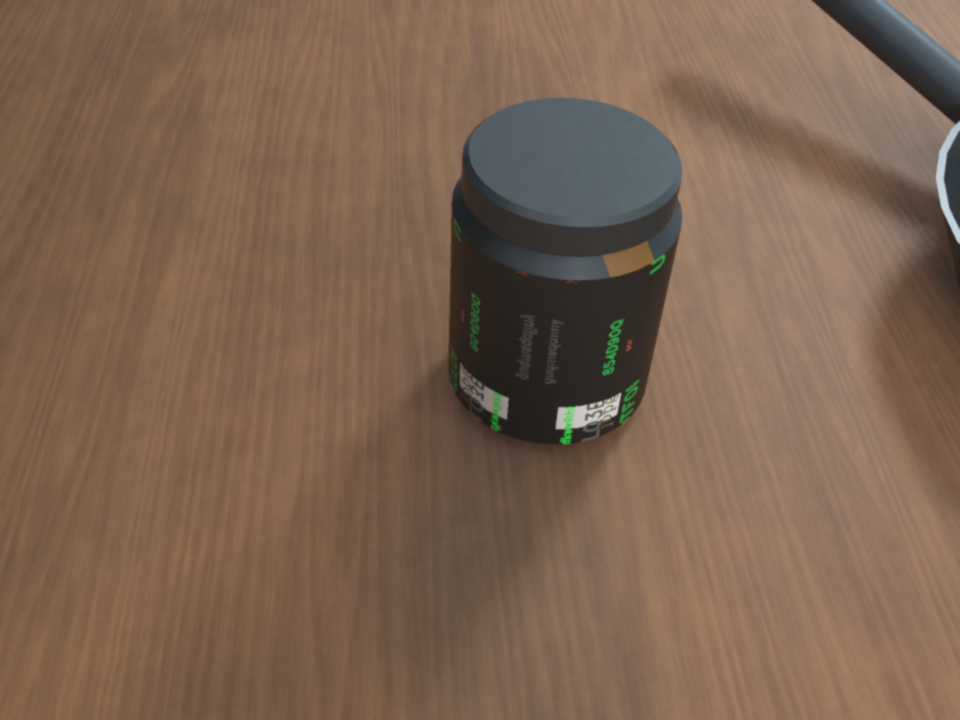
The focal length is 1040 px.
The jar @ (560,266) sits 0.316 meters from the camera.
The real-world distance between pixel (435,219) and the jar @ (560,266) is approximately 0.164 meters.
Of pixel (600,131) and pixel (101,163), the camera is closer to pixel (600,131).
The camera sees pixel (430,245) at a depth of 0.457 meters.
The scene depth at pixel (435,219) is 0.470 meters.
From where the picture was taken, pixel (582,325) is about 0.330 meters away.
